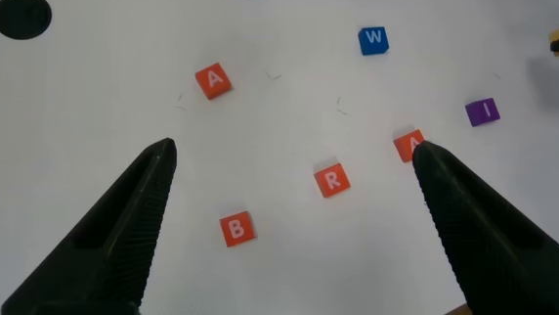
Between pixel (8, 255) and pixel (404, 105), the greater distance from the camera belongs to pixel (404, 105).
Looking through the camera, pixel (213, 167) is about 342 millimeters away.
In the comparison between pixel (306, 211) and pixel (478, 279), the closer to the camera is pixel (478, 279).
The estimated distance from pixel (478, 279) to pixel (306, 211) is 266 millimeters.
